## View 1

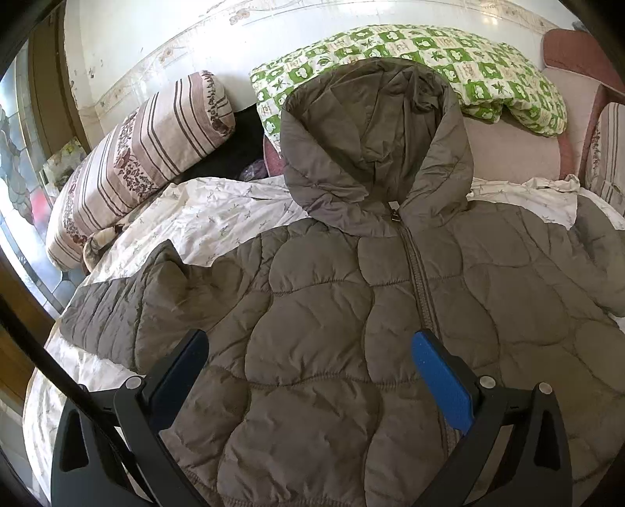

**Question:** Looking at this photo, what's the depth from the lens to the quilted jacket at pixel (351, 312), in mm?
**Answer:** About 208 millimetres.

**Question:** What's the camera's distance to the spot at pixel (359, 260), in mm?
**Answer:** About 256 millimetres.

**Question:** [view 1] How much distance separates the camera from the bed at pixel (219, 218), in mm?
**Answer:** About 434 millimetres.

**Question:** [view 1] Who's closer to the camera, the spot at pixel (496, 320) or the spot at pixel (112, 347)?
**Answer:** The spot at pixel (496, 320).

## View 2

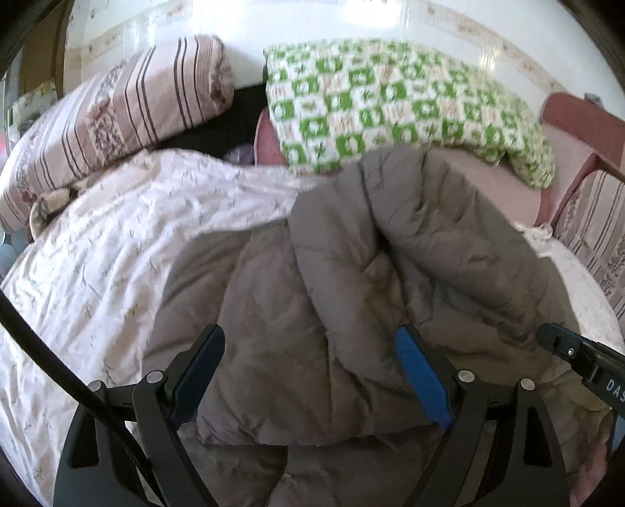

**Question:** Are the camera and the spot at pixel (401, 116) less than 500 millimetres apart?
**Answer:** Yes.

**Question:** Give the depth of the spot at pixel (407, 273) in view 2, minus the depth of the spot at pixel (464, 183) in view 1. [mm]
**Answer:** -128 millimetres.

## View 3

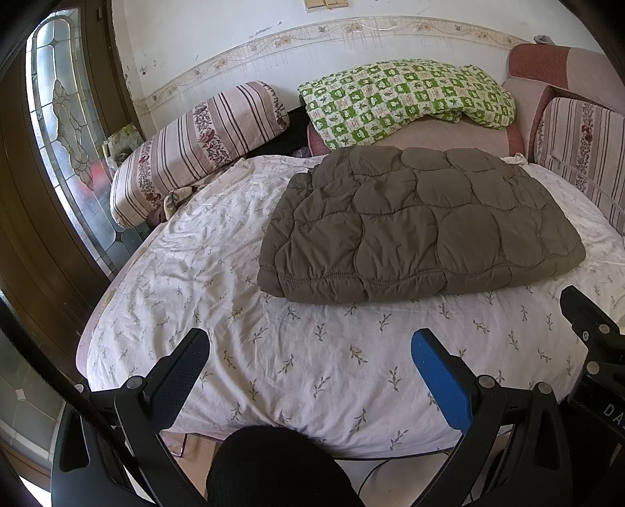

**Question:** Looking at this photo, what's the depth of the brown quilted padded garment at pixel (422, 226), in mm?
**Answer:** About 269 millimetres.

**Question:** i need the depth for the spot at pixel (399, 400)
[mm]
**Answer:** About 199 millimetres.

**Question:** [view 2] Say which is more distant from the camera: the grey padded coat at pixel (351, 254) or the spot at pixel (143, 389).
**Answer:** The grey padded coat at pixel (351, 254).

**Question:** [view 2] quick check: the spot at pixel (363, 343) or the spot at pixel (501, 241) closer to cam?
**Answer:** The spot at pixel (363, 343).

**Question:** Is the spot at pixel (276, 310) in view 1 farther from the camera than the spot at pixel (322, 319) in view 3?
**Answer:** No.

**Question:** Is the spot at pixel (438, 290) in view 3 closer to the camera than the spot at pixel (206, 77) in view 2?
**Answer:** Yes.

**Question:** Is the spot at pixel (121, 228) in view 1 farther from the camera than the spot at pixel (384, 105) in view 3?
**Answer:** No.

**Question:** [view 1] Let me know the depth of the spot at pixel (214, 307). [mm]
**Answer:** About 235 millimetres.

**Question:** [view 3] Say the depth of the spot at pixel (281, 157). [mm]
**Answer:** About 742 millimetres.

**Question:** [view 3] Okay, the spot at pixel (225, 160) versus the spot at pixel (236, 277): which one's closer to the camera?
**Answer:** The spot at pixel (236, 277).

